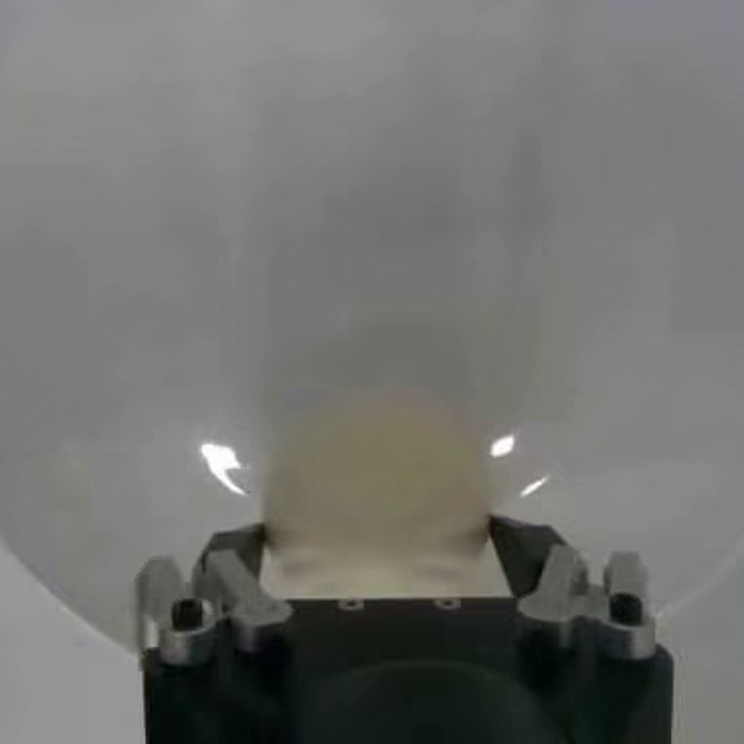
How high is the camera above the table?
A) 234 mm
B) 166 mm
A
